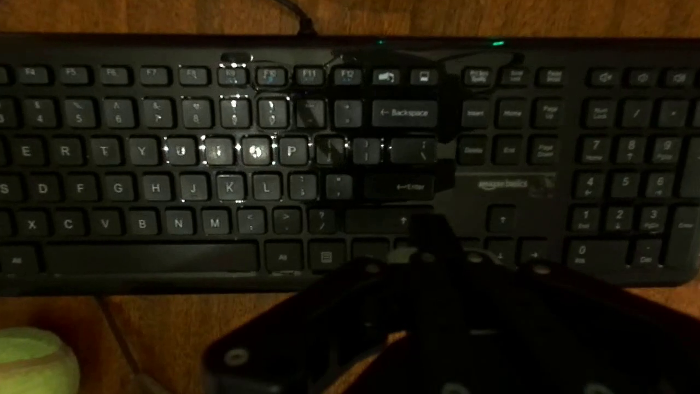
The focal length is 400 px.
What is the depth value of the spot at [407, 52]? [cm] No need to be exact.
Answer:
20 cm
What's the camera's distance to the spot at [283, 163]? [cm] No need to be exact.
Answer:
21 cm
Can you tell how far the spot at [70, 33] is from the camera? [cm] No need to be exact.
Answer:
20 cm
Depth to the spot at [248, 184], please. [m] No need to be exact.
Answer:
0.21 m
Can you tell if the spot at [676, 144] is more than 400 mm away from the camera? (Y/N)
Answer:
N
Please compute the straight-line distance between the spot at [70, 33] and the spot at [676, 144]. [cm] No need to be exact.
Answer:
31 cm
